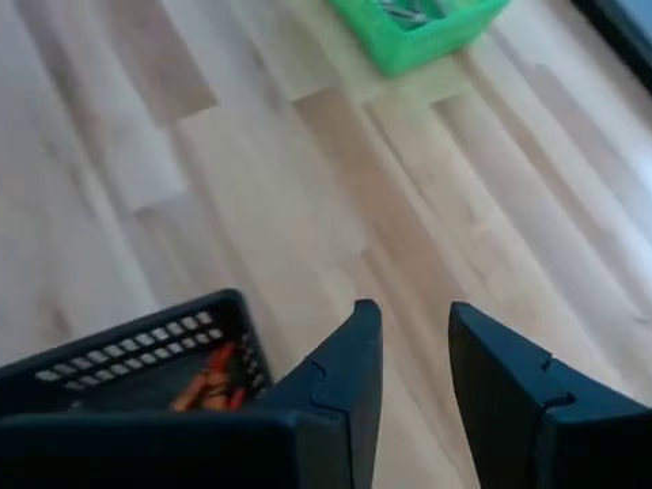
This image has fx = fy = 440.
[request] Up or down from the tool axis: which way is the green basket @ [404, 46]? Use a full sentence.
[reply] In the gripper's own frame, pointing straight at the green basket @ [404, 46] requires the gripper to move up.
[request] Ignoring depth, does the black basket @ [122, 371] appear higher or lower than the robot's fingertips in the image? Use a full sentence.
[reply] In the image, the black basket @ [122, 371] appears lower than the robot's fingertips.
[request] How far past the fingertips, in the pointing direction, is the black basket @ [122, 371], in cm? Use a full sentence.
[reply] To be level with the black basket @ [122, 371], the gripper must still advance 8.9 centimeters.
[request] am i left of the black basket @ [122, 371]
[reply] no
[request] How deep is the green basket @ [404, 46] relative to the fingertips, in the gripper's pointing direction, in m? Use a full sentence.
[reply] The along-axis distance from the fingertips to the green basket @ [404, 46] works out to 0.220 meters.
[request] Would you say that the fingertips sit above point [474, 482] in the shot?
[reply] Yes.
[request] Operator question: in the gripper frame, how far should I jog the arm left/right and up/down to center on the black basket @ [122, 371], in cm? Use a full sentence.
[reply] The in-plane displacement from the gripper axis to the black basket @ [122, 371] amounts to 14.1 centimeters to the left and 8.2 centimeters down.
